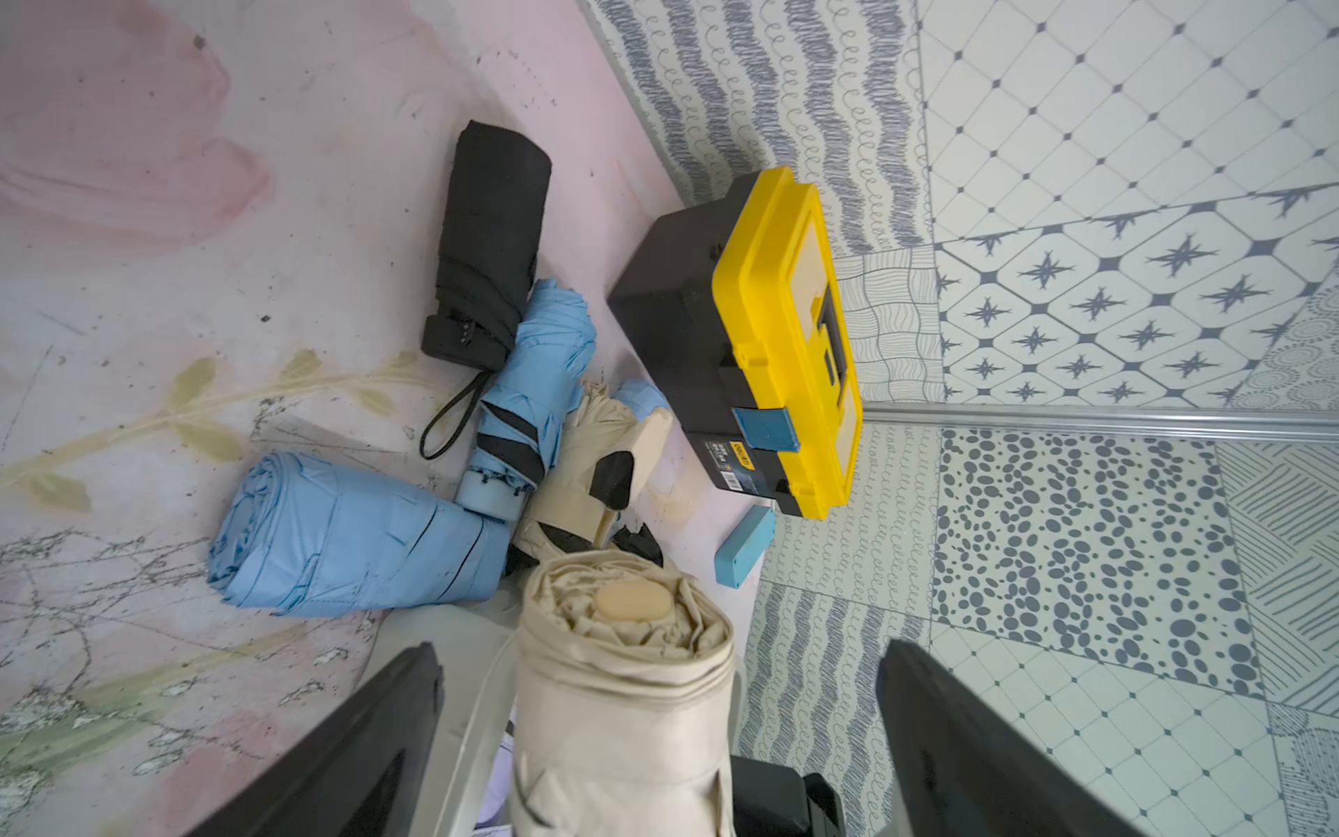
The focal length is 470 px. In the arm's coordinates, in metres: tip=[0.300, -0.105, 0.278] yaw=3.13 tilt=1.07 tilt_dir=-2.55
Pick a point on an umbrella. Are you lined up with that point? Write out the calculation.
Umbrella: at (623, 710)
Going straight down, the gripper lands at: (263, 540)
Offset right in the picture ~ 0.013 m
Offset up in the picture ~ -0.019 m
Picture right, in the arm's axes = (cos(yaw), sin(yaw)) = (cos(3.13), sin(3.13)) = (-1.000, 0.012)
Picture up, in the arm's axes = (-sin(yaw), cos(yaw)) = (-0.012, -1.000)
Move = offset right * picture right + offset up * picture up = 0.013 * (-1.000, 0.012) + (-0.019) * (-0.012, -1.000) = (-0.013, 0.019) m
Target = tip + move = (0.300, -0.105) + (-0.013, 0.019) = (0.287, -0.086) m
Length of the move = sqrt((-0.013)**2 + 0.019**2) = 0.023 m
Lined up (within 0.02 m)? 0.023 >= 0.02, so no
